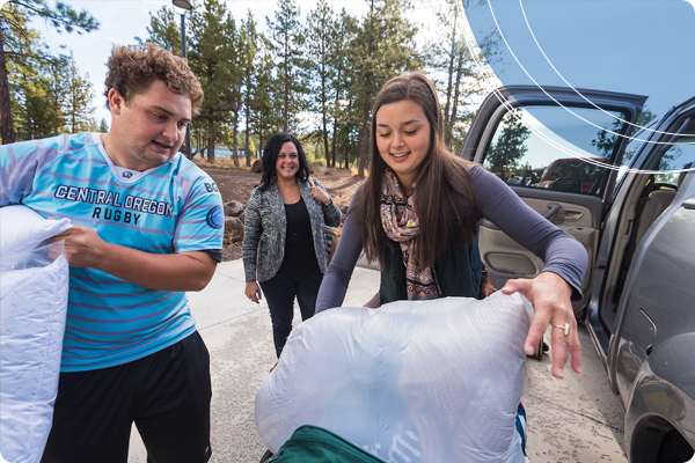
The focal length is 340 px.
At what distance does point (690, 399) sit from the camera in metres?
1.01

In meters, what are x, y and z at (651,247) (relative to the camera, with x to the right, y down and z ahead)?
(1.33, 0.07, 1.48)

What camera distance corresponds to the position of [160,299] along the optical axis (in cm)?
126

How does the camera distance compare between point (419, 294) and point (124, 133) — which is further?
point (419, 294)

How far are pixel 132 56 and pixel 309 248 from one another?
1.70 meters

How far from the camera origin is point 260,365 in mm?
2793

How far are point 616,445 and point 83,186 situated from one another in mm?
2905

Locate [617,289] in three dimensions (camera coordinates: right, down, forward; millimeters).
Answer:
(2271, 491, 2842)

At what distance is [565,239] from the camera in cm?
105

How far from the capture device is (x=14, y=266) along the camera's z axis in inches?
34.2

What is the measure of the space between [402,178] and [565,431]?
1.93 m

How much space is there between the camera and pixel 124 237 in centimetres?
114

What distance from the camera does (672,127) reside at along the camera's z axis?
1.85m

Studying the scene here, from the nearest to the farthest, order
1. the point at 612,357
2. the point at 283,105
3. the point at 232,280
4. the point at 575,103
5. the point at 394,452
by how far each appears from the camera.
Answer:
the point at 394,452
the point at 612,357
the point at 575,103
the point at 232,280
the point at 283,105

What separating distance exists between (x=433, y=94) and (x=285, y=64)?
82.5ft

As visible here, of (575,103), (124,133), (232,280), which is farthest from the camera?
(232,280)

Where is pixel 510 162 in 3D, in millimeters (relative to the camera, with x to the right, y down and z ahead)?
(1485, -629, 3088)

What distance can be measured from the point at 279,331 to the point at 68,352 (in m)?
1.57

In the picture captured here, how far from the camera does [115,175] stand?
3.83 feet

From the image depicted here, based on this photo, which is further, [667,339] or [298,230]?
[298,230]

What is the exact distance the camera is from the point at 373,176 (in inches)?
57.4

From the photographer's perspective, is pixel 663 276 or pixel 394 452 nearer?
pixel 394 452

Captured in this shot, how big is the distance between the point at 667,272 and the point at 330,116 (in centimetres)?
2499
